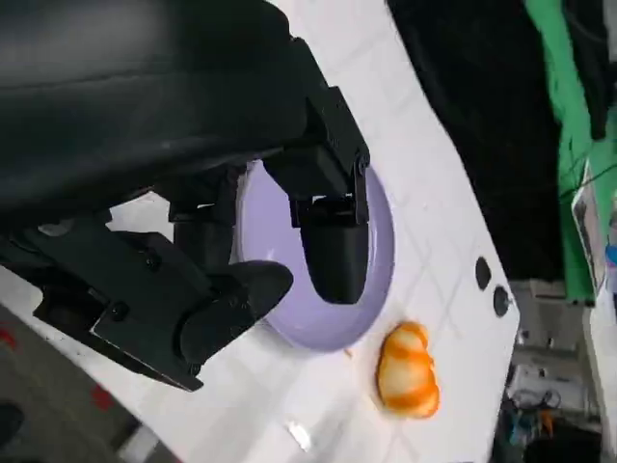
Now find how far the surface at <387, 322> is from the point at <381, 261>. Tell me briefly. Somewhere around 75 mm.
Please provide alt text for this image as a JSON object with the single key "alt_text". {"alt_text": "A black robotic gripper above a white table with a lavender plate and a bread-like item."}
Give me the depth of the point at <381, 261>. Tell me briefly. 402 mm from the camera.
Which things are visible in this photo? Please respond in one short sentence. The photo shows a black gripper, a round lavender plate, an orange and cream bread-like item, a white table, and black and green fabric.
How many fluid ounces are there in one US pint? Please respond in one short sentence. One US pint contains 16 US fluid ounces.
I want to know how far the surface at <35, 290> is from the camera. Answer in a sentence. It's about 203 mm away.
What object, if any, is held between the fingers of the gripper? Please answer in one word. Nothing
